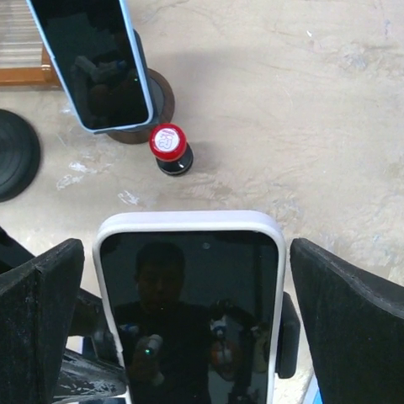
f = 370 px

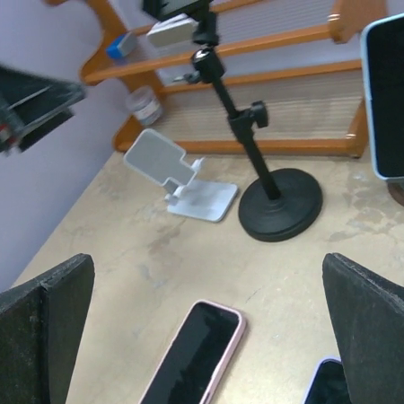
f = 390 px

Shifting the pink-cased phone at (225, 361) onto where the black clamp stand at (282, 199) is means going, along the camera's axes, 7.4 centimeters right, 17.2 centimeters up and 8.2 centimeters forward.
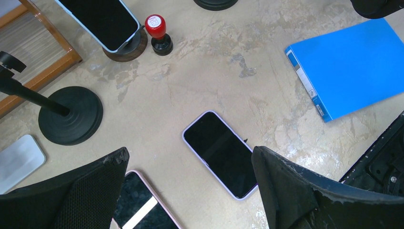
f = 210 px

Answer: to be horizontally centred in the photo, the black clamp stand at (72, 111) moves right.
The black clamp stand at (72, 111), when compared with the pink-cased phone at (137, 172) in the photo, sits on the left.
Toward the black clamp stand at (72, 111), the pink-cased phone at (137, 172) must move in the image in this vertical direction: up.
